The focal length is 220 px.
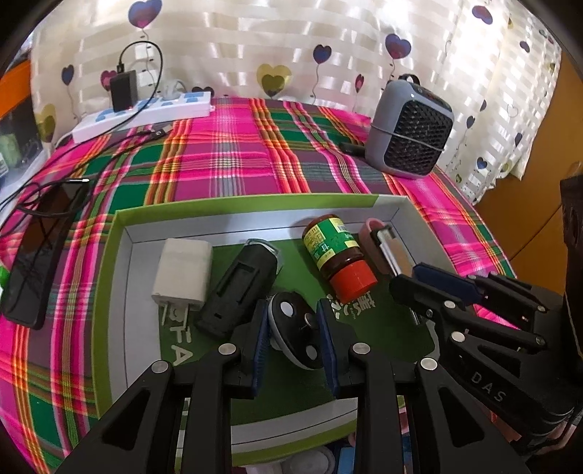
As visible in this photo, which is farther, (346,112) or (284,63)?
(346,112)

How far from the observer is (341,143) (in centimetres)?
29.5

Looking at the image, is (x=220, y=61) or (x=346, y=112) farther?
(x=346, y=112)

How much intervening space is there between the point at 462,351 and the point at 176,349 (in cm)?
14.4

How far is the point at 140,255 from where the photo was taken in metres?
0.136

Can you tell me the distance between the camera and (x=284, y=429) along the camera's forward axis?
9.2 centimetres

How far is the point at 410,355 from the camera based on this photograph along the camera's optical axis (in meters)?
0.131

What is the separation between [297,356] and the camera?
9.5 centimetres

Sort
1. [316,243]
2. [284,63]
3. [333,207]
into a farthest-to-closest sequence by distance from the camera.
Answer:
1. [284,63]
2. [333,207]
3. [316,243]

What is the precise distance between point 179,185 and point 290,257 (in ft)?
0.408

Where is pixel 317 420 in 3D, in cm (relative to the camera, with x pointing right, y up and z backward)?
(1.5, -9.7, -9.8)

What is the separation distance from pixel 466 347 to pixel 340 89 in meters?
0.501

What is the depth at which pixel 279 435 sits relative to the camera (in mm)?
90

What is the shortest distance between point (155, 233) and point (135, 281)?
37 mm

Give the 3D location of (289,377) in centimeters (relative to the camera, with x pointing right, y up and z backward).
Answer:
(-0.1, -7.3, -11.2)

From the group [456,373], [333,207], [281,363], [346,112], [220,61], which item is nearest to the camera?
[456,373]

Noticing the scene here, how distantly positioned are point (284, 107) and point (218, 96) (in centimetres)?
13.4

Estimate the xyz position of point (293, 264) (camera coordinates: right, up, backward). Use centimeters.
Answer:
(0.2, -1.2, -15.8)

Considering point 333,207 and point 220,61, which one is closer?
point 333,207

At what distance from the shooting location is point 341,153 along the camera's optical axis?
0.930ft

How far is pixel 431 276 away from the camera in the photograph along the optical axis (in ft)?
0.456

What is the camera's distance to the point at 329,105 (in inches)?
16.55

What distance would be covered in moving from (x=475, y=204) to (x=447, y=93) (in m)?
0.554
